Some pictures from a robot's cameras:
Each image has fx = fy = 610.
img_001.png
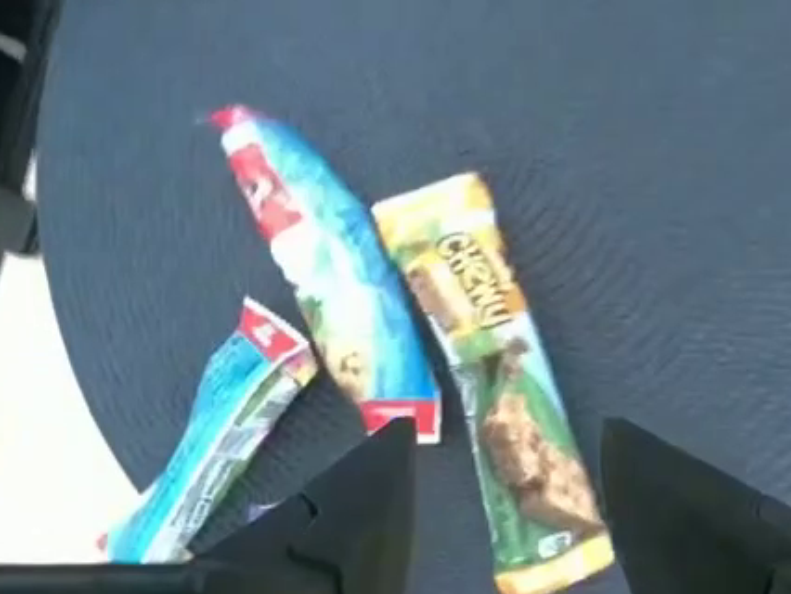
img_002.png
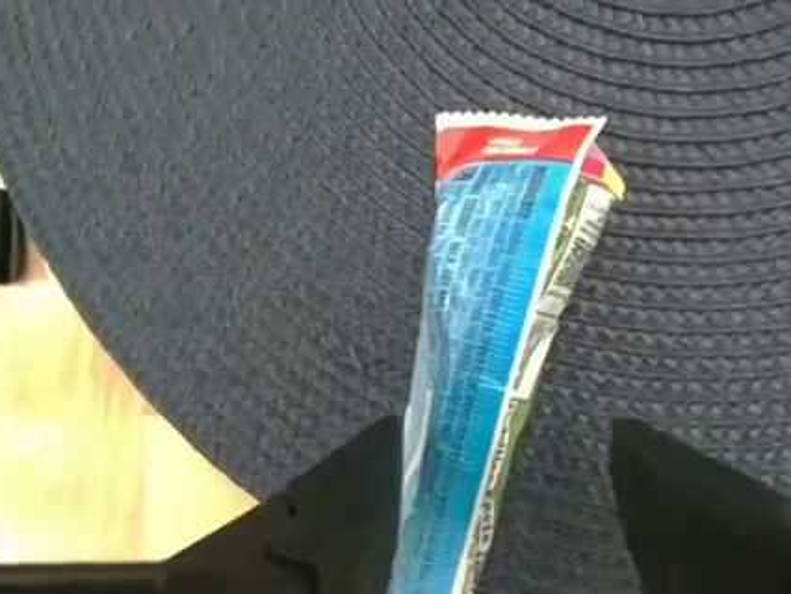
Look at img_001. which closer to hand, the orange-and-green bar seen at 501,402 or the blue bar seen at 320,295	The orange-and-green bar.
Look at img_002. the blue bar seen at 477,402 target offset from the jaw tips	Left 6 mm; up 7 mm; forward 1 mm.
